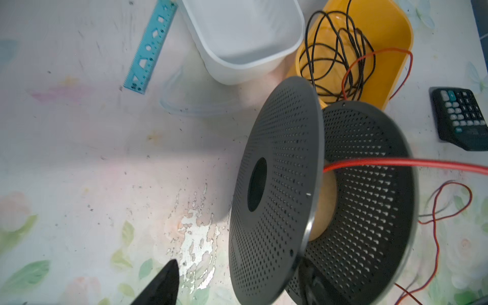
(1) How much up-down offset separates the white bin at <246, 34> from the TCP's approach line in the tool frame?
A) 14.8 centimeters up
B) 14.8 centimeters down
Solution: A
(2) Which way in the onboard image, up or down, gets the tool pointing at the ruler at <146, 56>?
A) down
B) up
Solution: B
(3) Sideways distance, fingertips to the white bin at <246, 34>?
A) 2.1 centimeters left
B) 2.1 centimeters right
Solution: B
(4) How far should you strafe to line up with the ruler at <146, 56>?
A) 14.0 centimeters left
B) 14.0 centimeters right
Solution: A
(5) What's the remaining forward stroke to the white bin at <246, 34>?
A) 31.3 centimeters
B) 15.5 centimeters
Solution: A
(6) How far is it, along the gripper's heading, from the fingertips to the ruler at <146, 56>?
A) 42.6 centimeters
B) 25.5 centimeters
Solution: B
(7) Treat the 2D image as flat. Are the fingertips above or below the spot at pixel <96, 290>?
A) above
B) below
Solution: A
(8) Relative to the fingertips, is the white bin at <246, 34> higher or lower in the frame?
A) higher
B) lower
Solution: A
